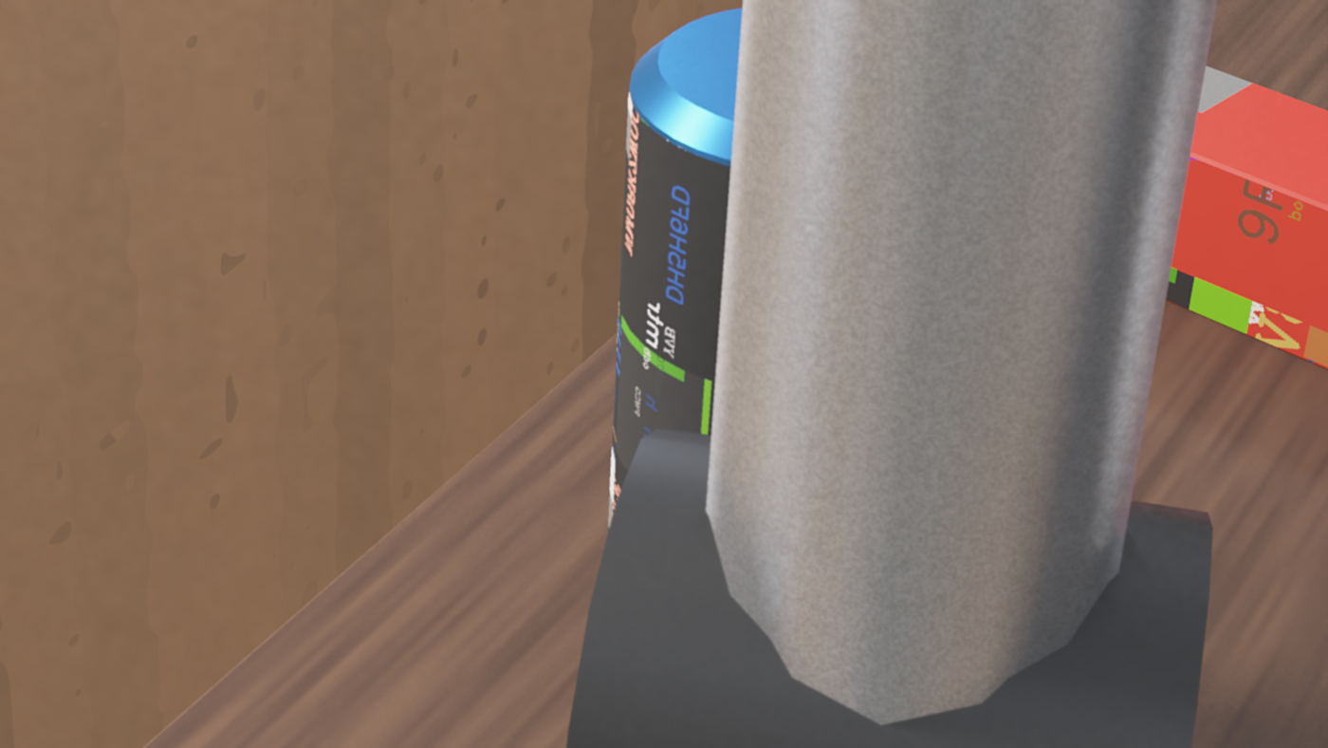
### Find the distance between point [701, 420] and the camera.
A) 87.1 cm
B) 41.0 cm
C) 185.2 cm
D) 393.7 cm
B) 41.0 cm

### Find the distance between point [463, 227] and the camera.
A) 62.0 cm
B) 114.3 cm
B) 114.3 cm

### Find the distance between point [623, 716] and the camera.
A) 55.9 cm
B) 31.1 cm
B) 31.1 cm

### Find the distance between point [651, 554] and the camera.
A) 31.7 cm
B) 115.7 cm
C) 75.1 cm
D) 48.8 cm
A) 31.7 cm

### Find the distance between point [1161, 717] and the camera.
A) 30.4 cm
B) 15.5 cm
A) 30.4 cm

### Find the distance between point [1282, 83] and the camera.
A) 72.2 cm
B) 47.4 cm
A) 72.2 cm

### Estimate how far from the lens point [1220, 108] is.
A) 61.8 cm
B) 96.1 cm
A) 61.8 cm

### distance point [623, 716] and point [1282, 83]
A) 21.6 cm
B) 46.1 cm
B) 46.1 cm

